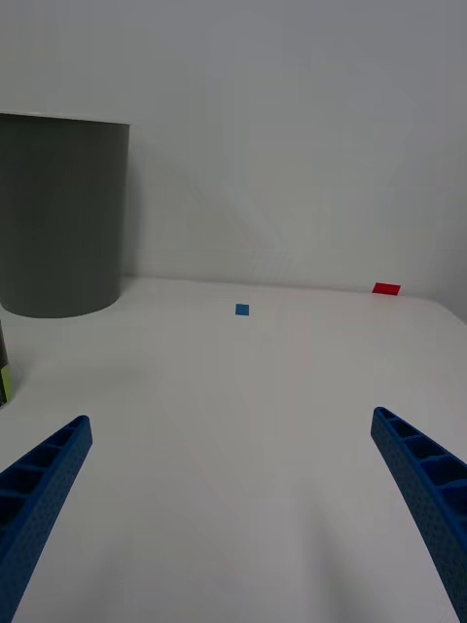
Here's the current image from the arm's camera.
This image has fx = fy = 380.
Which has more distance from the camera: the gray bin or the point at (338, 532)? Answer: the gray bin
